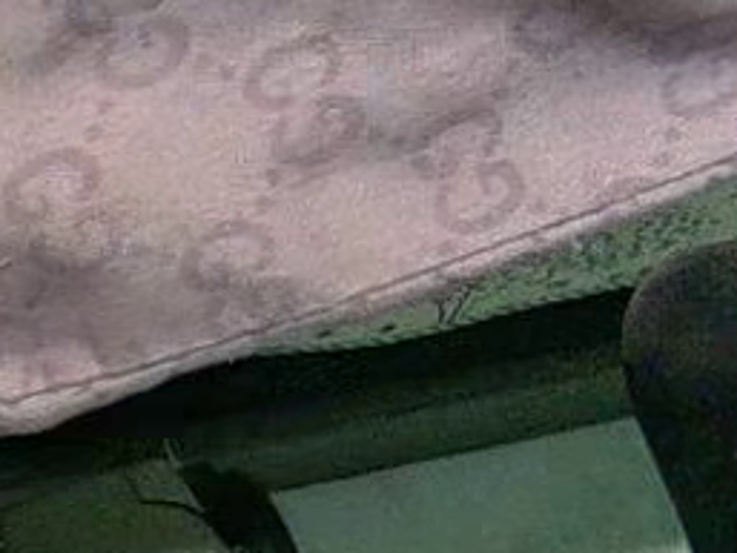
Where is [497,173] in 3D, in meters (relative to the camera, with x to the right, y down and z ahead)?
(0.017, -0.014, 0.168)

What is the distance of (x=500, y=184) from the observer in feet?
0.551

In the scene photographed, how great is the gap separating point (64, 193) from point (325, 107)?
0.119ft

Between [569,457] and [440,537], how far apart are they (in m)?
0.076

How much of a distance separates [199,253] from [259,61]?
0.088ft

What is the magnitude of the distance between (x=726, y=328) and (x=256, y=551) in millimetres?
195

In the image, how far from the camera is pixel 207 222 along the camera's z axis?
15.6 cm

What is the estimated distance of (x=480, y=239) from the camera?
0.169 m

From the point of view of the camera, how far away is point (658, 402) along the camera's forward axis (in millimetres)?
103

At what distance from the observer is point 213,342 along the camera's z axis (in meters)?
0.162

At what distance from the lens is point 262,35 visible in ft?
0.499

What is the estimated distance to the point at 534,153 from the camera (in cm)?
16.8

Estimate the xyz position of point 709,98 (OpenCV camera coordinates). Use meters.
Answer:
(0.046, -0.025, 0.170)

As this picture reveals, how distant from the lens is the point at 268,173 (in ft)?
0.516

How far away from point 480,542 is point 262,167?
45.4 centimetres

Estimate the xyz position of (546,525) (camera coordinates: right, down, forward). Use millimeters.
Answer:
(84, 121, 590)

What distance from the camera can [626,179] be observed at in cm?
17.1
